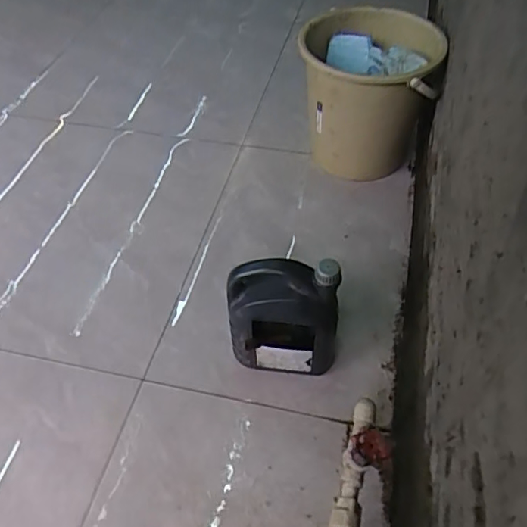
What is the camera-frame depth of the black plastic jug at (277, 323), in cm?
104.6
